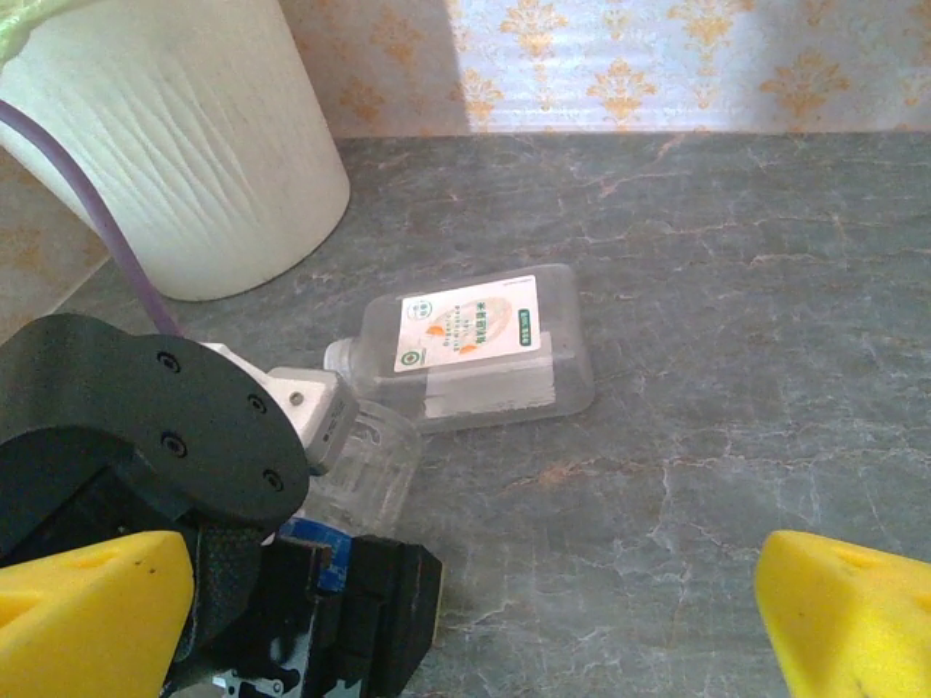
Along the line the hand is pointing, how far ahead of the fingertips does the cream bin @ x=175, y=159 lie?
Answer:
About 0.354 m.
How far to the left or right of where the gripper is pointing is the cream bin @ x=175, y=159?
Answer:
About 0.213 m left, I think.
How far is the cream bin @ x=175, y=159 displaced vertically from the end effector's aim, in the end effector frame?
Answer:
About 0.015 m up.
